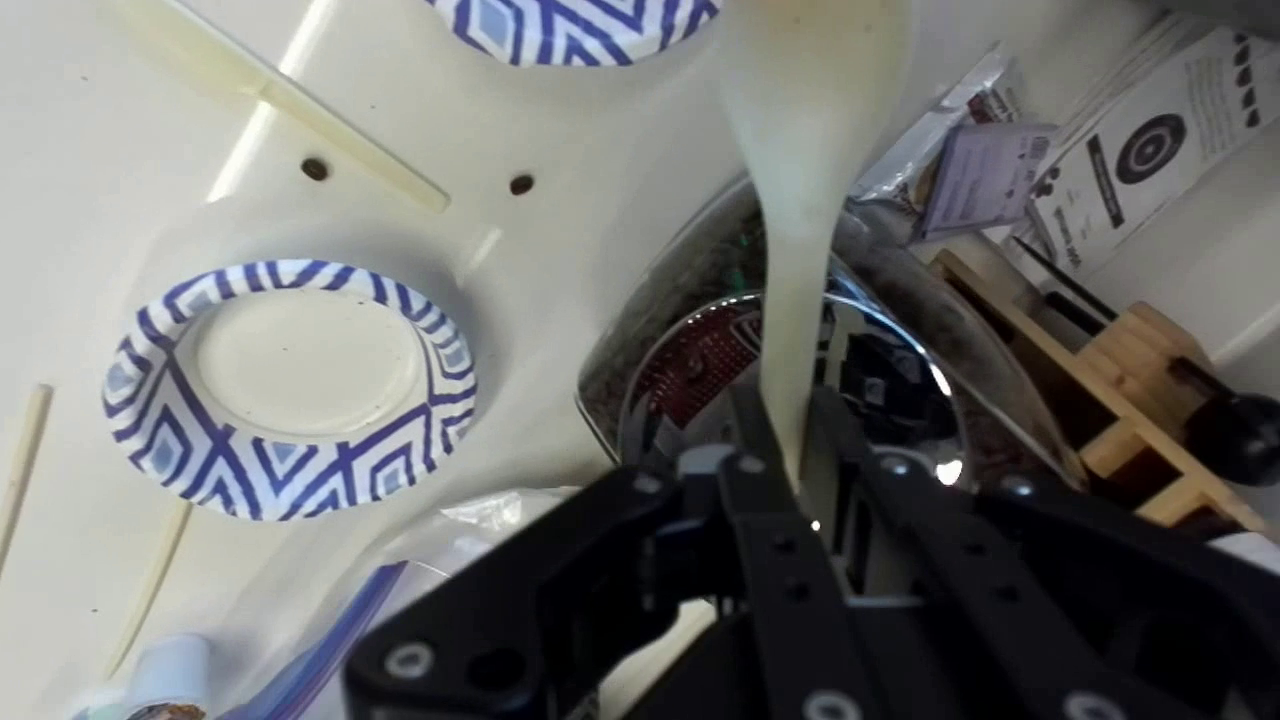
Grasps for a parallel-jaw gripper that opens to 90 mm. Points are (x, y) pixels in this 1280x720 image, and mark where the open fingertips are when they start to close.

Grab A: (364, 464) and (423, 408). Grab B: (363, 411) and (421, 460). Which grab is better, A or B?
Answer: B

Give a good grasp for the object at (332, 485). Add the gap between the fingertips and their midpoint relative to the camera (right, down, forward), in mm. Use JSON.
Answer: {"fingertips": [[85, 362], [209, 364]], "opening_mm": 46, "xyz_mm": [-219, 0, 324]}

